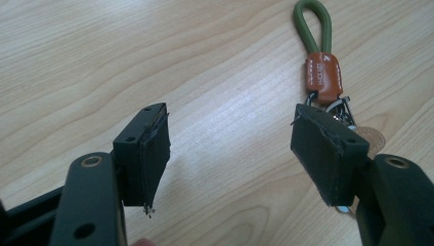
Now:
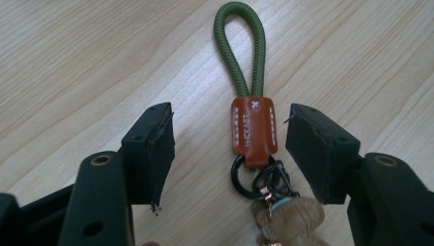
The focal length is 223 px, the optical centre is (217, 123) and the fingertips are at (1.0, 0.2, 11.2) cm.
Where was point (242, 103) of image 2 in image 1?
[316, 56]
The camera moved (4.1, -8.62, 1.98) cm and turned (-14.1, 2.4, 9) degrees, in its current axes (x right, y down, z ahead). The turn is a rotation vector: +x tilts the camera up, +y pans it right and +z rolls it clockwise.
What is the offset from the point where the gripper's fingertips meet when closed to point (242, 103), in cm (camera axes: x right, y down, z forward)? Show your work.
In image 1: (316, 56)
Lens distortion: small
Without the rotation = (316, 56) rotated by (14.1, -2.4, -9) degrees = (299, -24)
Shift in y = -24 − 103 = -127 px
Pixels from centre = -24 − 123 = -147 px
Depth = (focal length × move down − pixels from centre × move ahead) / shift = (223 × (-8.62) − (-147) × 1.98) / (-127) = (-1922.26 − (-291.06)) / (-127) = -1631.2 / (-127) = 12.8 cm
Right of the camera = (x − centre x) × depth / focal length = (242 − 217) × 12.8 / 223 = 1.4 cm
Down from the camera = (y − centre y) × depth / focal length = (103 − 123) × 12.8 / 223 = -1.1 cm
From the fingertips = (right, down, depth) − fingertips = (1.4, -1.1, 12.8) − (1.0, 0.2, 11.2) = (0.4, -1.3, 1.6) cm
Between the fingers? no
